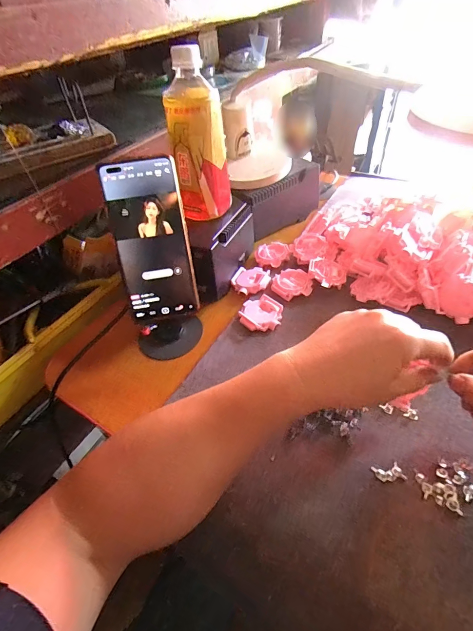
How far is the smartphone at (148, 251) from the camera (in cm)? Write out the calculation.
Opposite edges: (133, 158), (166, 318)
True size parallel to the image plane ≈ 17.2 cm
Apparent size = √((166 − 133)² + (318 − 158)²) = 163 px
Focal length ≈ 330 px
Distance from the camera = focal length × true size ÷ apparent size = 330 × 17.2 ÷ 163 = 34.8 cm
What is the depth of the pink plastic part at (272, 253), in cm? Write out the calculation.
Opposite edges: (254, 254), (290, 254)
True size parallel to the image plane ≈ 5.6 cm
Apparent size = 290 − 254 = 36 px
Distance from the camera = focal length × true size ÷ apparent size = 330 × 5.6 ÷ 36 = 51.3 cm
